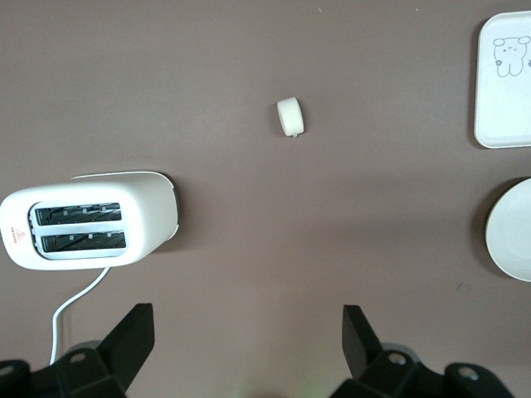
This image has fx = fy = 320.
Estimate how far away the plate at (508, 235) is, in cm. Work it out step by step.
Real size: about 15.6 cm
Opposite edges: (508, 191), (508, 274)
Size in pixels = 274 - 191 = 83 px
Distance = focal length * real size / size in pixels = 320 * 15.6 / 83 = 60.1 cm
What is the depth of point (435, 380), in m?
0.101
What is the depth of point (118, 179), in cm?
51.9
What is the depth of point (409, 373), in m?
0.097
